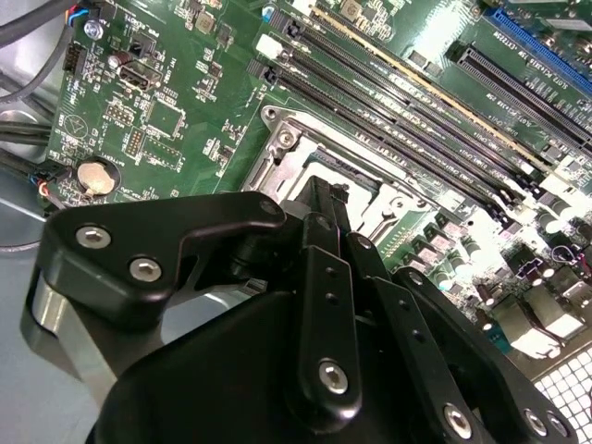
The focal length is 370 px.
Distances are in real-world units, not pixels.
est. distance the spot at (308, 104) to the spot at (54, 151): 14cm
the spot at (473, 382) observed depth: 9cm
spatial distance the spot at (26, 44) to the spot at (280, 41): 14cm
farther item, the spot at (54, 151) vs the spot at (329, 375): the spot at (54, 151)
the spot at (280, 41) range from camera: 15cm
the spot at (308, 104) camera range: 18cm
